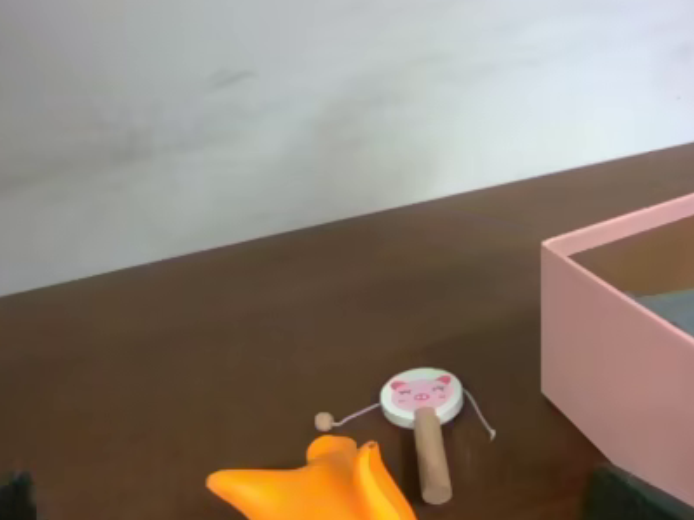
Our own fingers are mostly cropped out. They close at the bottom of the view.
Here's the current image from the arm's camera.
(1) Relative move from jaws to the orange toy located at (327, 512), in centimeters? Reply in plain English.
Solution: From the current fingertip position, the orange toy located at (327, 512) is reached by moving 0.5cm to the right, 10.3cm down and 9.3cm forward.
